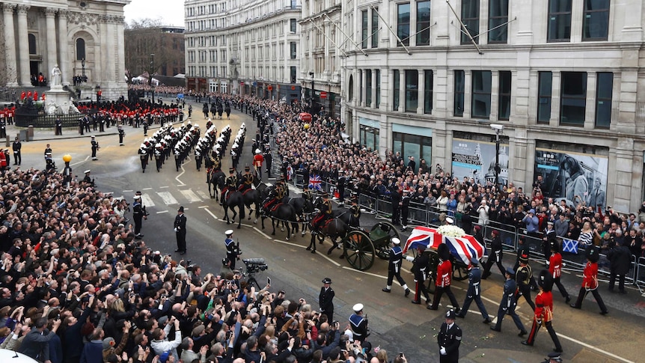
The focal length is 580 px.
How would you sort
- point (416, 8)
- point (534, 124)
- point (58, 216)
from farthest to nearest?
point (416, 8), point (534, 124), point (58, 216)

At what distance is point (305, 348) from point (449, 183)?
1683 centimetres

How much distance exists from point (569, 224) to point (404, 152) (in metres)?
14.7

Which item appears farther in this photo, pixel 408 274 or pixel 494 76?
pixel 494 76

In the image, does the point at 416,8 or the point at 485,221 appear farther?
the point at 416,8

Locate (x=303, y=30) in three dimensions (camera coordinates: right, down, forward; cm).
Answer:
(-242, -1918, 7319)

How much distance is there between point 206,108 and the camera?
68938 millimetres

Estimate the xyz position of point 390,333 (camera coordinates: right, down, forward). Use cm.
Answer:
(166, 368, 1396)

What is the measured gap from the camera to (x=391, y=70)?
111ft

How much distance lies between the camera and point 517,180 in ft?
86.1

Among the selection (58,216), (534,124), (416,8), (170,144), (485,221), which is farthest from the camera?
(170,144)

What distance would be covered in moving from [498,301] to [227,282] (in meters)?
7.66

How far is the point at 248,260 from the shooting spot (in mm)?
15391

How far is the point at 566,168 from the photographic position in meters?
24.5

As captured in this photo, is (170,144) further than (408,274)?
Yes

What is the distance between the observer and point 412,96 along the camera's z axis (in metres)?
32.2

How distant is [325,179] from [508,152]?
8.97m

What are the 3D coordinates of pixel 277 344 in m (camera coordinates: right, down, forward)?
(-0.80, 2.87, 10.14)

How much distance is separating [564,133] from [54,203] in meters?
20.0

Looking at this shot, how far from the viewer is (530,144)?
84.6 feet

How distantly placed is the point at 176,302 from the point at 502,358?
7130 mm

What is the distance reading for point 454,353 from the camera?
1150 cm

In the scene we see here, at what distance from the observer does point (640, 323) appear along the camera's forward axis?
14.5m
